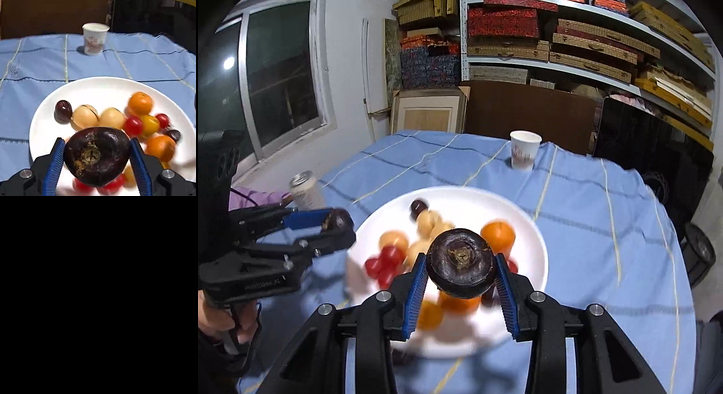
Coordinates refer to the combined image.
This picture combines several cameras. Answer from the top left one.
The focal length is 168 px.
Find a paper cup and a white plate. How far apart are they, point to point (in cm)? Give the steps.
Paper cup: pixel (95, 39), depth ≈ 44.1 cm
White plate: pixel (99, 84), depth ≈ 32.0 cm
Gap across the image ≈ 13.8 cm
Depth gap = 44.1 - 32.0 = 12.1 cm
Total distance = √(gap across the image² + depth gap²) = √(13.8² + 12.1²) = 18.4 cm
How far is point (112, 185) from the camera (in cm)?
17.4
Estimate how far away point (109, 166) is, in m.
0.108
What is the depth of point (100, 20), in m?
1.228
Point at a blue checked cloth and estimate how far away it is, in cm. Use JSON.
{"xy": [3, 98], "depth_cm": 30.2}
